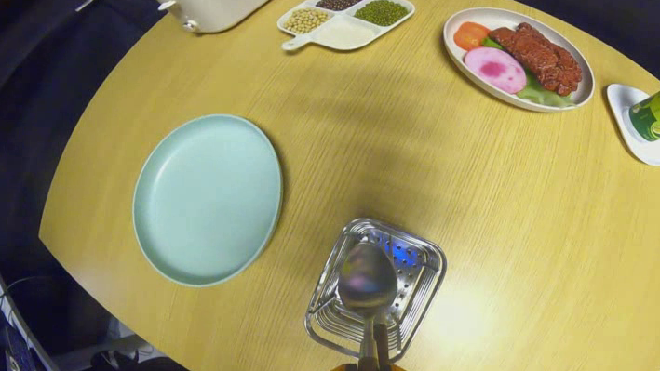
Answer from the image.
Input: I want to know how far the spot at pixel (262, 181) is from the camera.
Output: About 0.319 metres from the camera.
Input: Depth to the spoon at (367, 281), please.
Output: The spoon at (367, 281) sits about 0.150 metres away.
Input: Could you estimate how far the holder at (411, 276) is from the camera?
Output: About 0.257 metres from the camera.
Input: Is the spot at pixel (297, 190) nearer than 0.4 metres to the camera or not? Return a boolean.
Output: True
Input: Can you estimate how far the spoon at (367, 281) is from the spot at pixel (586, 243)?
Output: I'd say 0.262 metres.
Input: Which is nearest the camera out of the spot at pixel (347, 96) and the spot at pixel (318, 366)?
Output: Going with the spot at pixel (318, 366).
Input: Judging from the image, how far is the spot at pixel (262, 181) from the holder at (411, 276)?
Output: Best guess: 0.187 metres.
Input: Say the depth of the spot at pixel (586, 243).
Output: Depth: 0.232 metres.
